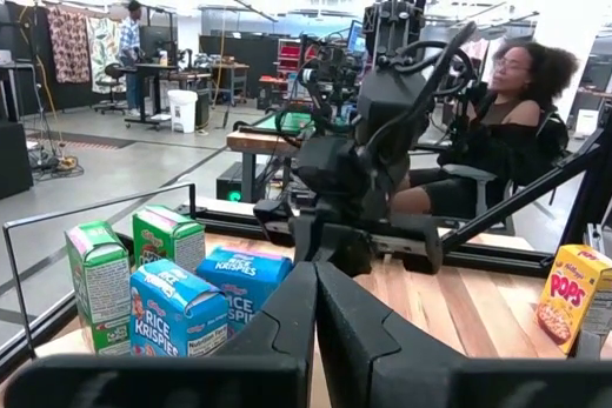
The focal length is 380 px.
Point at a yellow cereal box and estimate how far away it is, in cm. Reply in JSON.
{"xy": [589, 283], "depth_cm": 45.0}
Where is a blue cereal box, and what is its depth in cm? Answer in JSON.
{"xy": [180, 306], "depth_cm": 25.5}
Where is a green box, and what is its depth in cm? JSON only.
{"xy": [167, 234], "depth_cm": 36.9}
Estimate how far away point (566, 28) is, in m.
3.832
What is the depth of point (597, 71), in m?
3.997
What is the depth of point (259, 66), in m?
4.707
